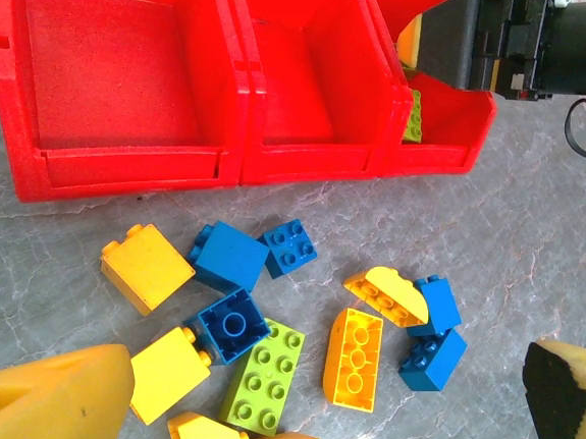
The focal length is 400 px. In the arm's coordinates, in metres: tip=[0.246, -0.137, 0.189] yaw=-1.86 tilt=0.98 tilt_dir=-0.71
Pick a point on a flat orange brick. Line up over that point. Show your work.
Flat orange brick: pixel (353, 357)
Where the gripper would land: (181, 376)
Gap right in the picture ≈ 0.119 m
Gap up in the picture ≈ 0.016 m
Picture right, in the arm's axes = (cos(yaw), sin(yaw)) = (cos(-1.86), sin(-1.86)) = (-0.285, -0.958)
Picture up, in the arm's axes = (-sin(yaw), cos(yaw)) = (0.958, -0.285)
Move = gap right × picture right + gap up × picture up = 0.119 × (-0.285, -0.958) + 0.016 × (0.958, -0.285) = (-0.019, -0.119) m
New position = tip + move = (0.246, -0.137) + (-0.019, -0.119) = (0.227, -0.256) m
Distance to move = √((-0.019)² + (-0.119)²) = 0.121 m
Lined up before the move (within 0.02 m)? 0.121 ≥ 0.02, so no
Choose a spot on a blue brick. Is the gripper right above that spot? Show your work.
Blue brick: pixel (227, 256)
Where the gripper would land: (181, 376)
Gap right in the picture ≈ 0.018 m
Gap up in the picture ≈ 0.070 m
Picture right, in the arm's axes = (cos(yaw), sin(yaw)) = (cos(-1.86), sin(-1.86)) = (-0.285, -0.958)
Picture up, in the arm's axes = (-sin(yaw), cos(yaw)) = (0.958, -0.285)
Move = gap right × picture right + gap up × picture up = 0.018 × (-0.285, -0.958) + 0.070 × (0.958, -0.285) = (0.062, -0.037) m
New position = tip + move = (0.246, -0.137) + (0.062, -0.037) = (0.308, -0.174) m
Distance to move = √(0.062² + (-0.037)²) = 0.072 m
Lined up (within 0.02 m)? 0.072 ≥ 0.02, so no
